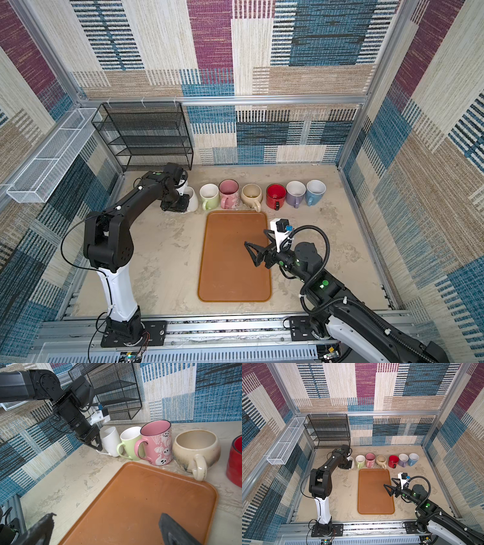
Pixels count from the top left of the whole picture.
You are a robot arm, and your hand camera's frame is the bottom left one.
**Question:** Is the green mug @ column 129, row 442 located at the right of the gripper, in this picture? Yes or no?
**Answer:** Yes

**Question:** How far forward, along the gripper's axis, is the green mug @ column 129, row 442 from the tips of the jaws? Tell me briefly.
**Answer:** 29.7 cm ahead.

